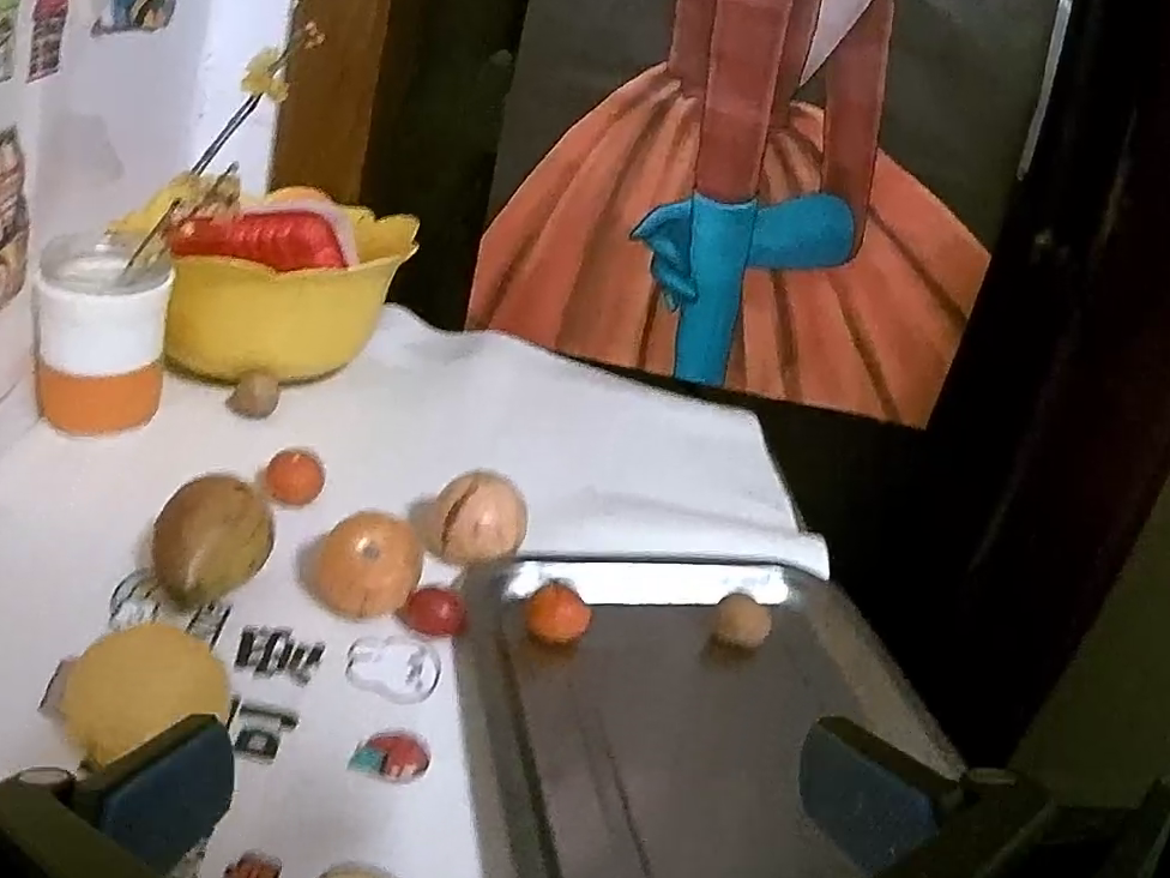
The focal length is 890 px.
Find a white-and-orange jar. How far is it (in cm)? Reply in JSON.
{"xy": [102, 347], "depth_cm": 45.5}
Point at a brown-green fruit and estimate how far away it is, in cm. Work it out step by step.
Location: (212, 535)
Endpoints: (176, 493), (244, 584)
Size in pixels = sqrt((244 - 176)^2 + (584 - 493)^2) = 114 px
True size ≈ 5.0 cm
Depth = focal length * true size / size in pixels = 890 * 5.0 / 114 = 39.0 cm
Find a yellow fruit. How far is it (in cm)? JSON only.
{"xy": [144, 684], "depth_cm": 27.1}
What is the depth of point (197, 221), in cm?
56.9
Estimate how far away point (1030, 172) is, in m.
0.877
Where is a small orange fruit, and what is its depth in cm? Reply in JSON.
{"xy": [553, 613], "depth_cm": 40.4}
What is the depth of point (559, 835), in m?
0.310
